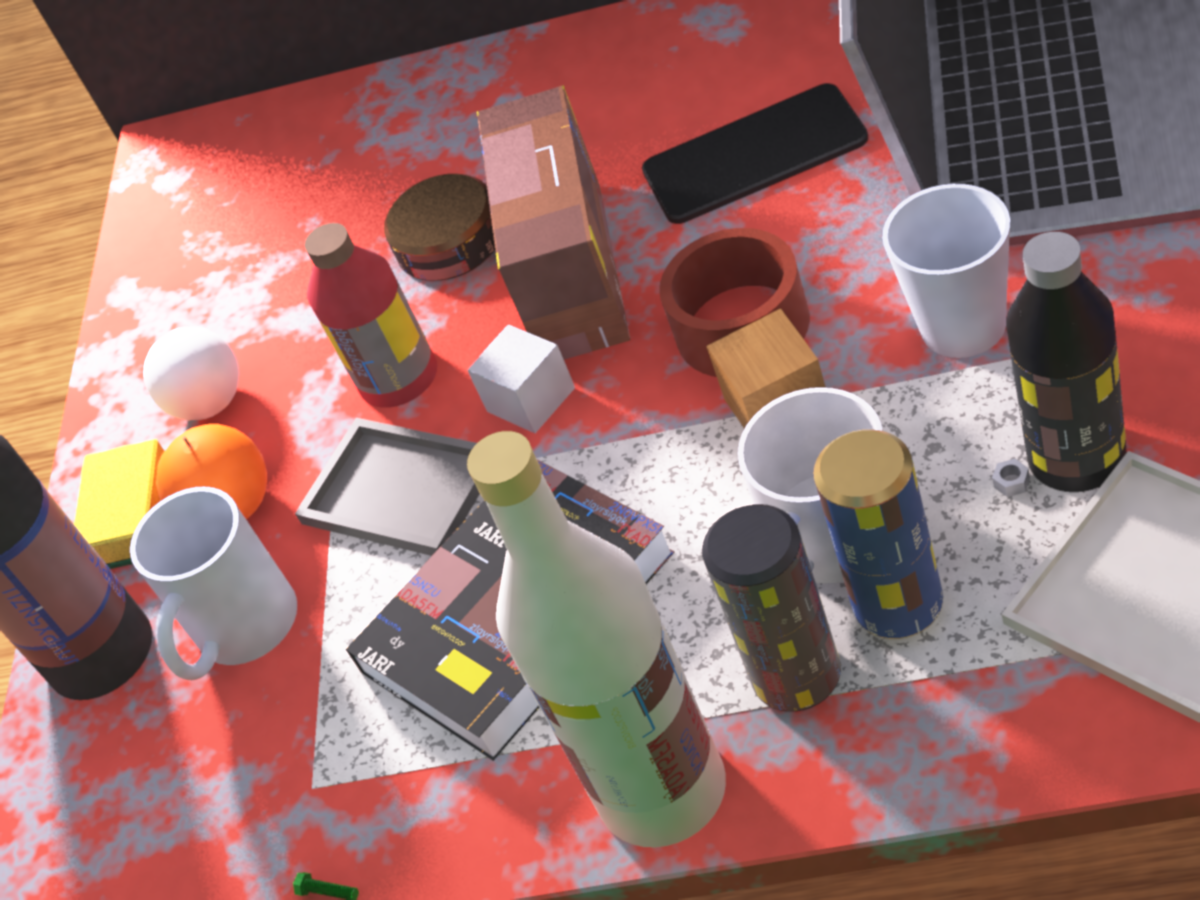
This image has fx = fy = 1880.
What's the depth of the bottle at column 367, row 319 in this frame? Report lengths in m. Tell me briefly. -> About 1.25 m.
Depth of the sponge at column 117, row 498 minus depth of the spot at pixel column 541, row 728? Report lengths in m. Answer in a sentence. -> My estimate is 0.18 m.
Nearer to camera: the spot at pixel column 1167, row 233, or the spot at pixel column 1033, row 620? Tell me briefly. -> Looks like the spot at pixel column 1033, row 620.
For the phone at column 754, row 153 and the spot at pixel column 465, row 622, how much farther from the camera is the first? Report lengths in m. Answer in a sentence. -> The phone at column 754, row 153 is 0.23 m farther back.
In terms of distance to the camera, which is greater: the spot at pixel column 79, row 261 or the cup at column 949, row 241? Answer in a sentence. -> The spot at pixel column 79, row 261 is the more distant one.
